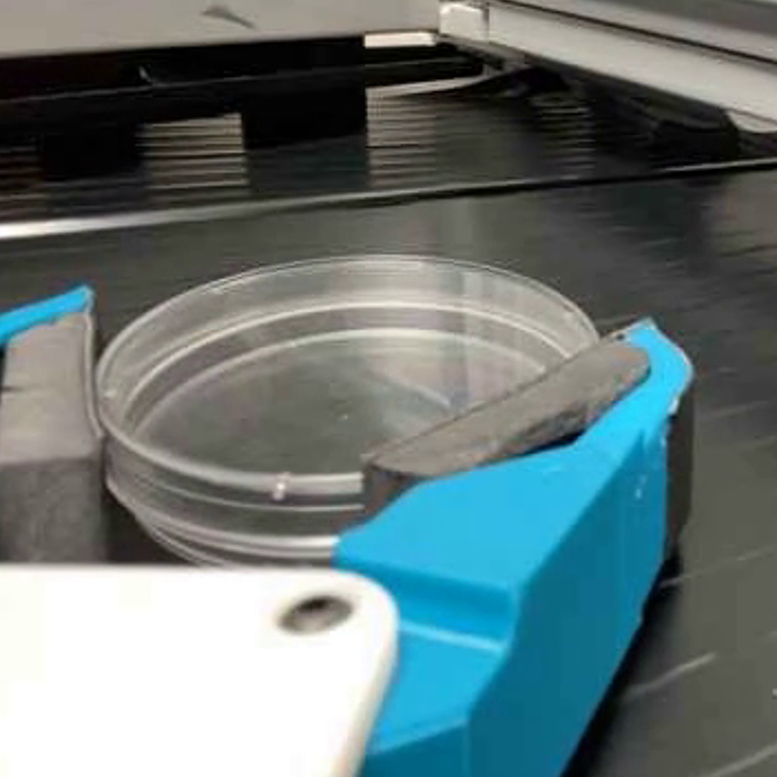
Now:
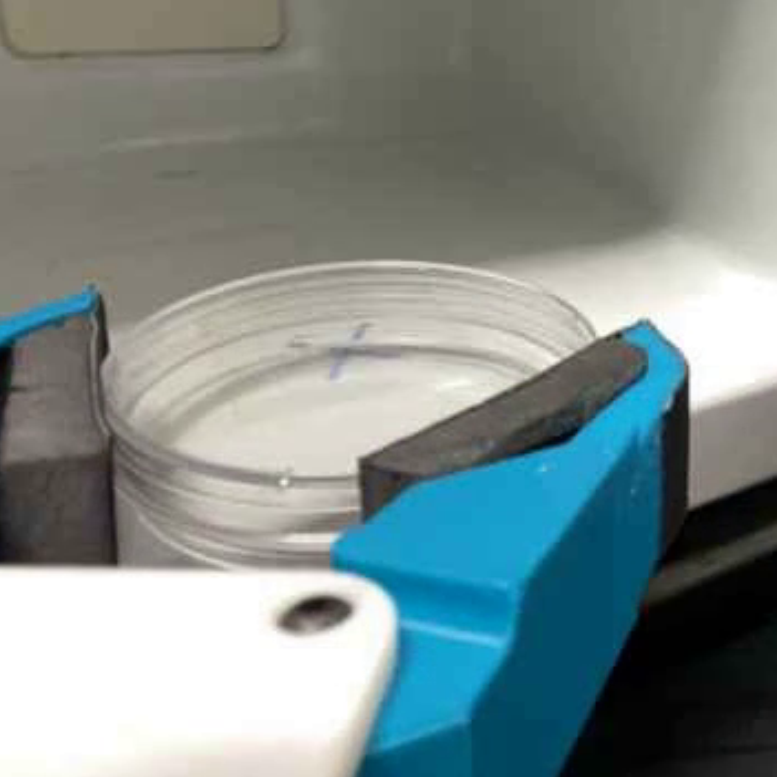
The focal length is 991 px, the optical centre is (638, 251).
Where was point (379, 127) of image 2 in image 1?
out of view
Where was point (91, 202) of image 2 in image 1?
out of view
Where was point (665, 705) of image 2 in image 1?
[300, 145]
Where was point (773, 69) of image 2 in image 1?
out of view
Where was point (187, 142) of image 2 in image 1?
out of view
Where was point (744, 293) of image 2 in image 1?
out of view
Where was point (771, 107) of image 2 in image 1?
out of view
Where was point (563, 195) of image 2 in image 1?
out of view
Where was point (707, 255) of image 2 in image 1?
out of view
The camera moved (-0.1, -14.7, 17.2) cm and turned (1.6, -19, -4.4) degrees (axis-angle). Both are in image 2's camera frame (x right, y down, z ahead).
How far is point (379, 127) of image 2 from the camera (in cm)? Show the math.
In image 1: out of view, so can't triangulate
Depth ≈ 46.4 cm
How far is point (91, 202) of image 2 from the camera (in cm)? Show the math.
In image 1: out of view, so can't triangulate
Depth ≈ 36.6 cm
